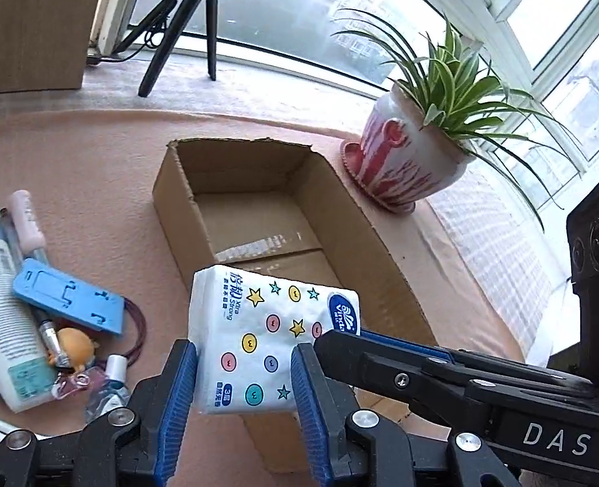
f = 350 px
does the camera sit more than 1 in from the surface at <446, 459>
yes
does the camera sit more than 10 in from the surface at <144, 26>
yes
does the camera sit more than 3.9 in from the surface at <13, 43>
yes
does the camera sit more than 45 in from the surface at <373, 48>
no
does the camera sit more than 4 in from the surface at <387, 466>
no
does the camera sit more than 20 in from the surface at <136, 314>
no
